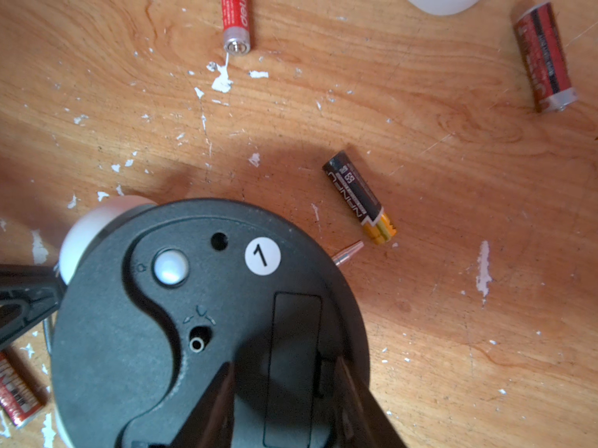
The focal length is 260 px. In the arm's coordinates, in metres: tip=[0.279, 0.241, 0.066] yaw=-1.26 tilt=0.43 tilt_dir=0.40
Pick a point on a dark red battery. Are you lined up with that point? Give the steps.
Dark red battery: at (537, 33)
Where the gripper would land: (289, 376)
Error right in the picture ≈ 0.118 m
Error up in the picture ≈ 0.139 m
Picture right, in the arm's axes = (cos(yaw), sin(yaw)) = (cos(-1.26), sin(-1.26)) = (0.306, -0.952)
Picture up, in the arm's axes = (-sin(yaw), cos(yaw)) = (0.952, 0.306)
Move = error right · picture right + error up · picture up = 0.118 · (0.306, -0.952) + 0.139 · (0.952, 0.306) = (0.168, -0.070) m
New position = tip + move = (0.279, 0.241) + (0.168, -0.070) = (0.447, 0.171) m
Distance to move = √(0.168² + (-0.070)²) = 0.182 m
Lined up (within 0.02 m)? 0.182 ≥ 0.02, so no
